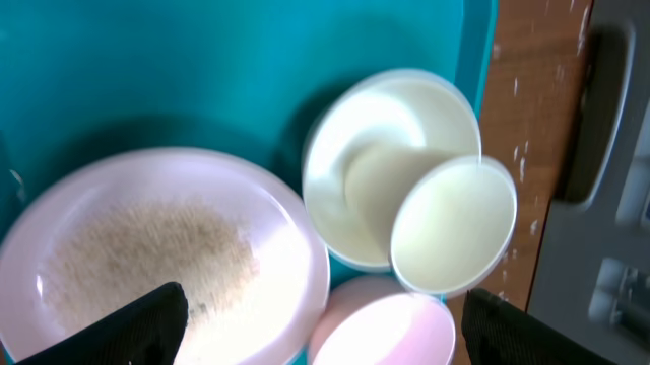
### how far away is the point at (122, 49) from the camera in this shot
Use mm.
around 172 millimeters

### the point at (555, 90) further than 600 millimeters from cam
no

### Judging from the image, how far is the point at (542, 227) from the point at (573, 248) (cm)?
around 3.1 centimeters

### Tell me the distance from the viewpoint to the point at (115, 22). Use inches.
around 6.6 inches

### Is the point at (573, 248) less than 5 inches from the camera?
no

